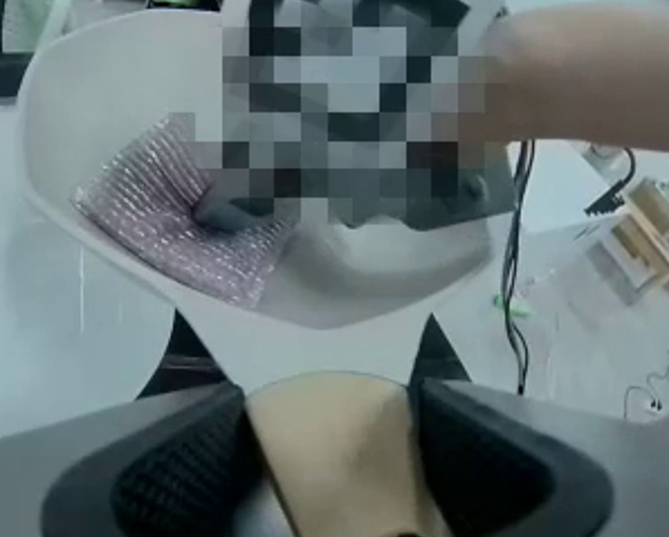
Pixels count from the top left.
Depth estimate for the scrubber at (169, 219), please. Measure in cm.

Its depth is about 19.5 cm.

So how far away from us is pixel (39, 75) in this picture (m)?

Approximately 0.137 m.

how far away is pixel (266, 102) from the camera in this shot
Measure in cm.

That's 8.9 cm.

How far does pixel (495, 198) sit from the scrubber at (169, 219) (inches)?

Approximately 7.4 in.

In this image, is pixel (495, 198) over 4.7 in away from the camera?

yes

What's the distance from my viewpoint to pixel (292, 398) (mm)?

About 104 mm from the camera.

